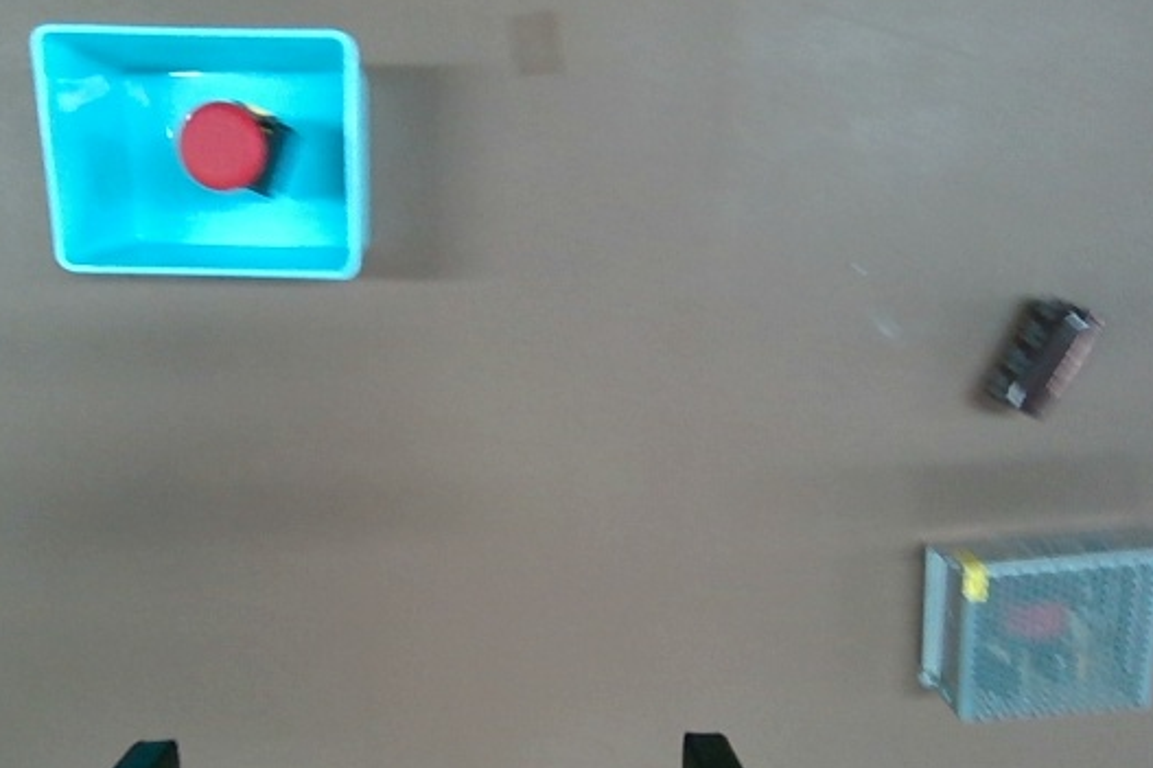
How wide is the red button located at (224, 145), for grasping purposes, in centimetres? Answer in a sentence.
From the image, the width of the red button located at (224, 145) is estimated at 4.2 centimetres.

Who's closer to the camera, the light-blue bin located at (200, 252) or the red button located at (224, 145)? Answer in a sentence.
Comparing the light-blue bin located at (200, 252) with the red button located at (224, 145), the nearer to the camera is the red button.

